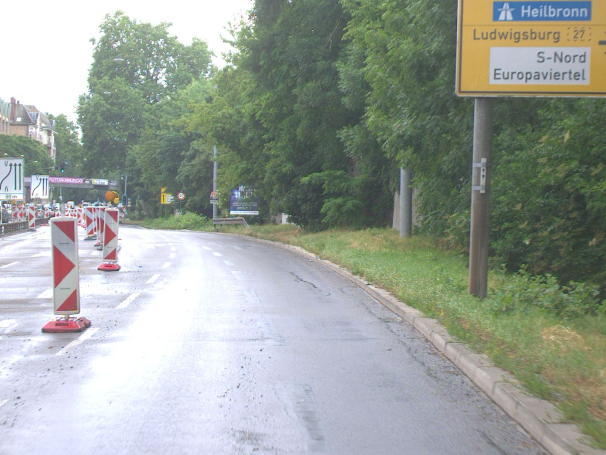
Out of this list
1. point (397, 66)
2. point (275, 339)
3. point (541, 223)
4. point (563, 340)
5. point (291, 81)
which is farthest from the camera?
point (291, 81)

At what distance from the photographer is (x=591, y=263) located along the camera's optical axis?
2507cm

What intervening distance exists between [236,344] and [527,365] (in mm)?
3715

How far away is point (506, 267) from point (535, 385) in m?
15.6

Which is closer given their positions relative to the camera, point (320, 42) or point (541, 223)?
point (541, 223)

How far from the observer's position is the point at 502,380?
450 inches

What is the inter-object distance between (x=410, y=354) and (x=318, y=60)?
37.5 m

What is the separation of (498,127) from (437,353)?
15.5m

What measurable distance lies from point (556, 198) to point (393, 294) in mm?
4959

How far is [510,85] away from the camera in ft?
63.6

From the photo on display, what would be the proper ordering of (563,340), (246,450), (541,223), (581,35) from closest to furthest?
(246,450), (563,340), (581,35), (541,223)

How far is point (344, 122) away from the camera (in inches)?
2081

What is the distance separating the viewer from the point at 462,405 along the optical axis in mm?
10744

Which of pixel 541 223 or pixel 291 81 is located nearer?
pixel 541 223

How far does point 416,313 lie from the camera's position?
18311mm

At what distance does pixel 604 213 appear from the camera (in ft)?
82.3

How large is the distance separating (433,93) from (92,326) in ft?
51.6

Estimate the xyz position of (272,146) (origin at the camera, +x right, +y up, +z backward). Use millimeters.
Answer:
(-1268, 3345, -61742)

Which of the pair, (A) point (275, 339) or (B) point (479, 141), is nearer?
(A) point (275, 339)

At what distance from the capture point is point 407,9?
3699cm

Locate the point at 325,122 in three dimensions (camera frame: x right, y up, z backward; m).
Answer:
(0.80, 3.69, -52.65)

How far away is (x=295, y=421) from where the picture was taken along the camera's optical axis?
10175 millimetres

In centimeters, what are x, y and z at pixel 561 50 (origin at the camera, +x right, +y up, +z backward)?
(333, 226, -1922)
